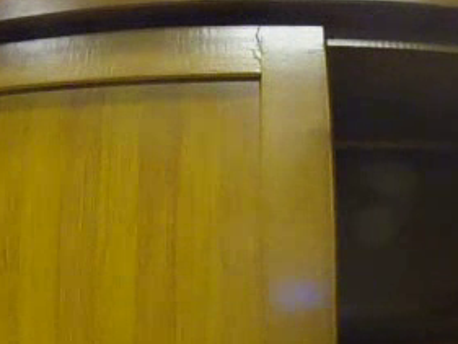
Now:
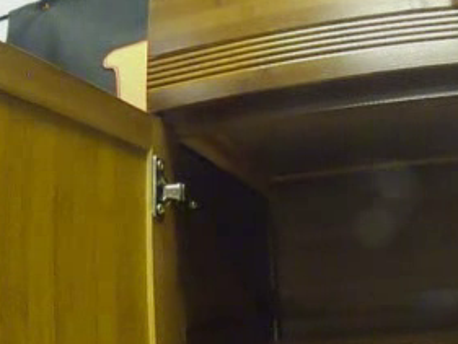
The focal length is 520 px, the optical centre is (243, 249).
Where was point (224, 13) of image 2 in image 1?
out of view
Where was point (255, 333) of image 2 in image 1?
hidden
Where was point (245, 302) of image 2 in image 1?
hidden
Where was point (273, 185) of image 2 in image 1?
hidden
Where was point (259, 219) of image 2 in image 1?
hidden
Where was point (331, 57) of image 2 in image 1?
out of view
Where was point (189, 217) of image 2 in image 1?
out of view
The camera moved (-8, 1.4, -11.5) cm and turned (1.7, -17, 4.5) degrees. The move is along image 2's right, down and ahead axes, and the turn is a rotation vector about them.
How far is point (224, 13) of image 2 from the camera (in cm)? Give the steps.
Same point in image 1: out of view, so can't triangulate
Depth: about 40.9 cm
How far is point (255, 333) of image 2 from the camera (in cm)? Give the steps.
Same point in image 1: hidden, so can't triangulate
Depth: about 63.8 cm
